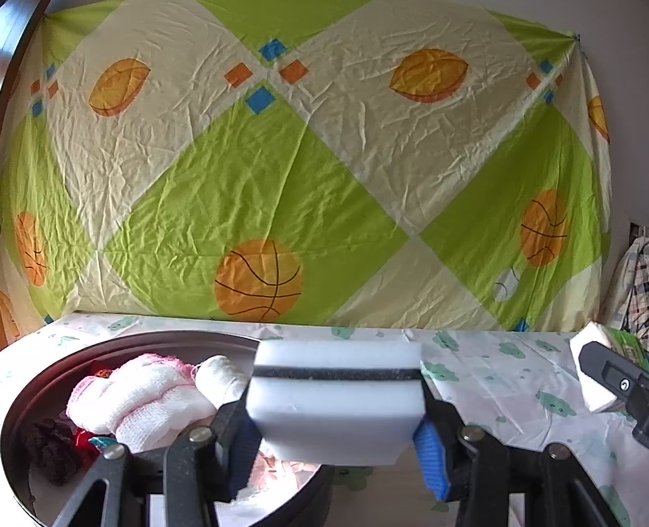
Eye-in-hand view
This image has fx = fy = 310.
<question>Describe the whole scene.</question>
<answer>A black gripper holds a white block with a dark stripe above a surface covered in a pale patterned sheet. A round dark pan holding bunched fabric items sits on the left. Behind it hangs a large sheet printed with sports balls and diamonds, and another gripper is partly visible on the right.</answer>
<question>Quick sanity check: the rolled white cloth at pixel (221, 381) more than 40cm out from the camera? True or false?</question>
<answer>False</answer>
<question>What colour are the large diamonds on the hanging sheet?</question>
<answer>The large diamonds are green and cream.</answer>
<question>Let me know the depth of the spot at (369, 280). [cm]</question>
<answer>49.9</answer>
<question>Is the round dark tin at pixel (290, 520) further back in the scene than the white sponge at pixel (338, 401)? True or false?</question>
<answer>True</answer>
<question>How far away does the bunched pink-and-white cloth at pixel (139, 404) sit from the point where this was shot (cm)?</question>
<answer>15.0</answer>
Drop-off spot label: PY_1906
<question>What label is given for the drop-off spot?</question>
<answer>PY_1906</answer>
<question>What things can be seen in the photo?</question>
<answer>Gripper, white block, round pan, cloth items, patterned sheets</answer>
